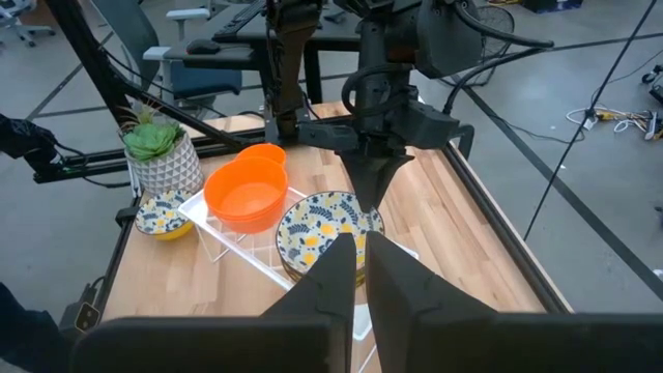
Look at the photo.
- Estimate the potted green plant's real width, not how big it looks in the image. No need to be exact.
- About 5 inches.
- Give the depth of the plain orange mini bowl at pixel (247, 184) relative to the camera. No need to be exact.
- About 21 inches.
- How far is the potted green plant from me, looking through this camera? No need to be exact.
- About 27 inches.
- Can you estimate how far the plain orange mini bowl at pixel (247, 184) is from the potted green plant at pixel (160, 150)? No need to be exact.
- About 10 inches.
